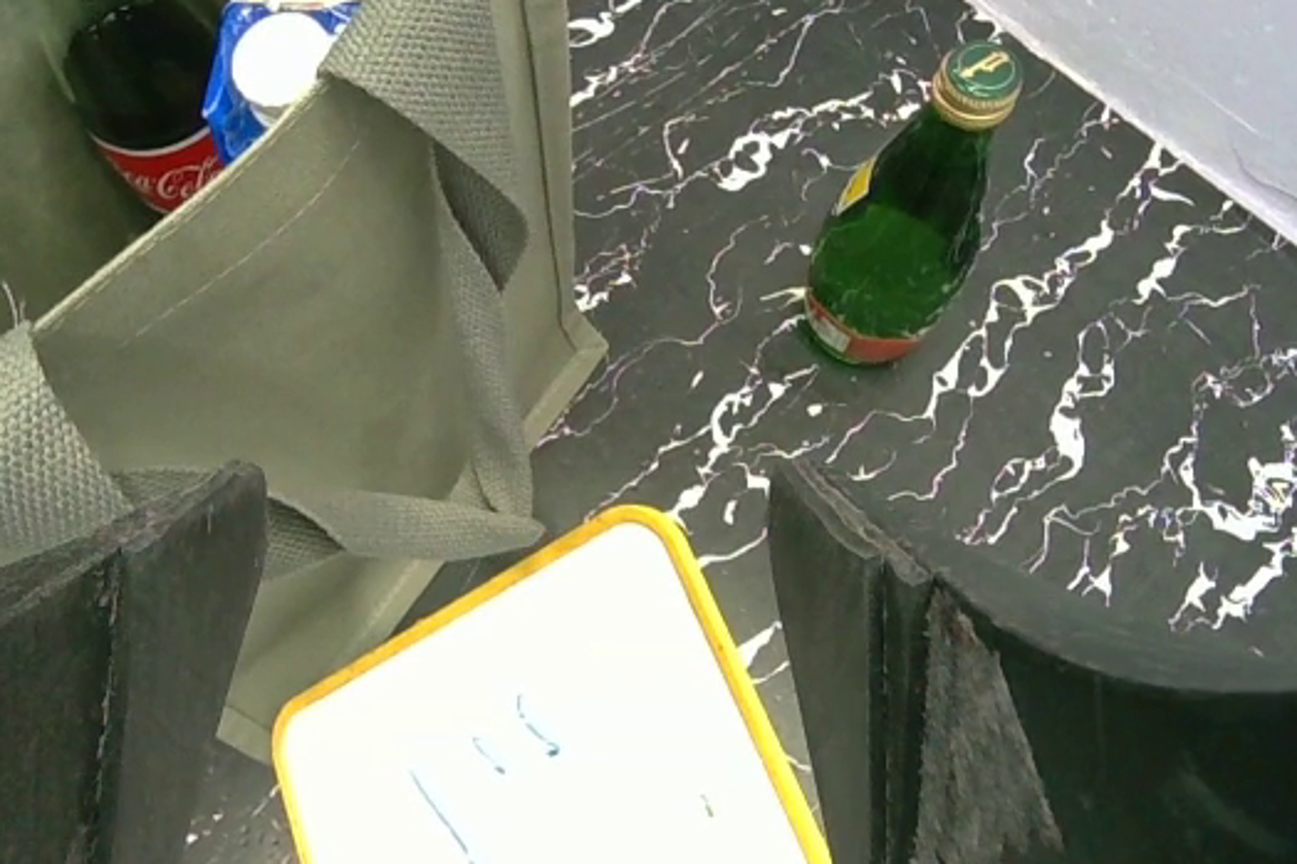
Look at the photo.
### How much distance lies between the blue juice carton near (280, 25) and the beverage near (902, 233), point to point? Use mm. Number only.
248

### the beverage near (902, 233) how wide
Use mm. Number only.
55

### Which sits closer to the camera, the beverage near (902, 233) or the blue juice carton, in this frame?
blue juice carton

